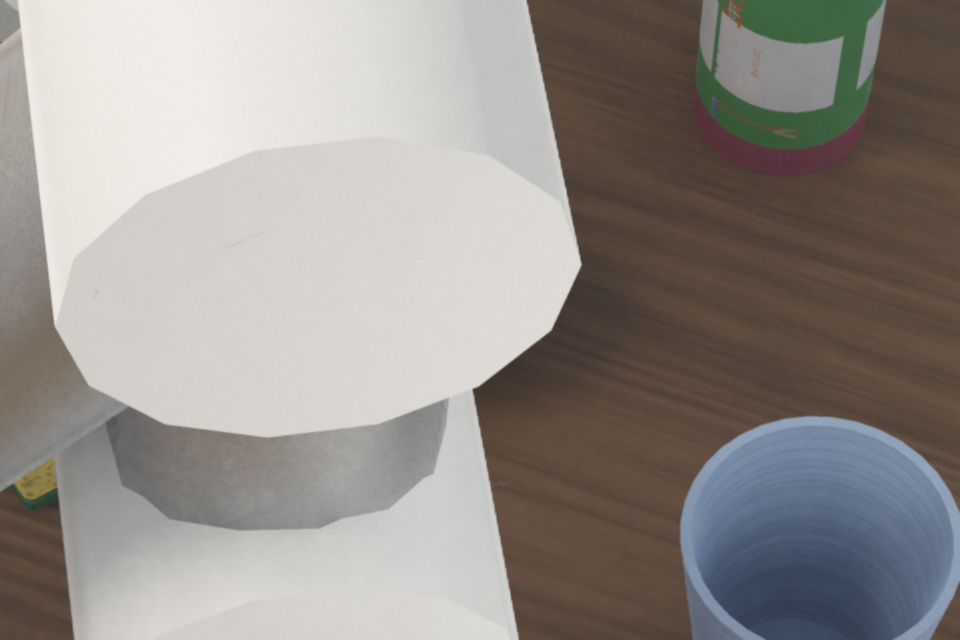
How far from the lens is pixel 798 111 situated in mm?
1147

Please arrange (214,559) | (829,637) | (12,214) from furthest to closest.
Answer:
(829,637)
(214,559)
(12,214)

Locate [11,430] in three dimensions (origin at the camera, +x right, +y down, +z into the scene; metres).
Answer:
(-0.103, 0.024, 0.806)

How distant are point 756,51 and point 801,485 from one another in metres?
0.158

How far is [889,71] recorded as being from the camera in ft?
3.939

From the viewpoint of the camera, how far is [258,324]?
0.733 meters

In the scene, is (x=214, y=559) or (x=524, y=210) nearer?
(x=524, y=210)

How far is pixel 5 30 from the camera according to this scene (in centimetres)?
118.8

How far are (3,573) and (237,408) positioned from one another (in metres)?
0.353

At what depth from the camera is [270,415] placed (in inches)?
30.01

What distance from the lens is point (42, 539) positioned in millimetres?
1100

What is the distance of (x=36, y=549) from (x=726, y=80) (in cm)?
25.9

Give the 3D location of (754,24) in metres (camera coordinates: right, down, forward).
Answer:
(0.083, -0.090, 1.117)

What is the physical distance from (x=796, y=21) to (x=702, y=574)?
0.600 feet

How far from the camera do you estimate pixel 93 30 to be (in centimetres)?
72.0

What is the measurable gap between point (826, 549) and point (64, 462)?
26.1cm

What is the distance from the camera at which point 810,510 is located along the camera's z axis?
1045 millimetres

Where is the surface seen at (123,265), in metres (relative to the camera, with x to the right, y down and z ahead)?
(-0.069, -0.010, 0.708)

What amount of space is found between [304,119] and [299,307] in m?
0.055

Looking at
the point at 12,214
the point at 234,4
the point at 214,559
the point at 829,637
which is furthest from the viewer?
the point at 829,637

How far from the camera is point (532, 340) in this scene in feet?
2.474

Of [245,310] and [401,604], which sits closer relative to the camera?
[245,310]
